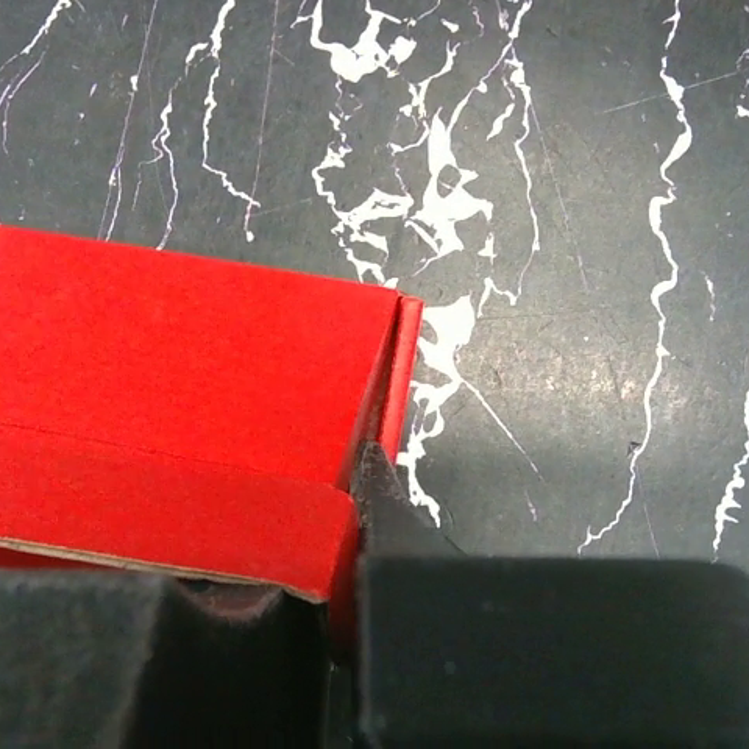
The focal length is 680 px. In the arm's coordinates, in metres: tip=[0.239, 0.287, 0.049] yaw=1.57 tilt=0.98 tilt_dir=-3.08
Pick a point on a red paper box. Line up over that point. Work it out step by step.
Red paper box: at (22, 397)
Going straight down, the gripper lands at: (363, 460)
Gap right in the image ≈ -0.046 m
Gap up in the image ≈ 0.011 m
Image right, in the arm's axes = (cos(yaw), sin(yaw)) = (cos(1.57), sin(1.57)) = (0.001, 1.000)
Image up, in the arm's axes = (-sin(yaw), cos(yaw)) = (-1.000, 0.001)
Move = gap right * image right + gap up * image up = -0.046 * (0.001, 1.000) + 0.011 * (-1.000, 0.001) = (-0.011, -0.046) m
Goal = tip + move = (0.239, 0.287) + (-0.011, -0.046) = (0.228, 0.241) m
Length of the move = sqrt((-0.011)^2 + (-0.046)^2) = 0.047 m
Lined up already (within 0.02 m)? 0.047 >= 0.02, so no
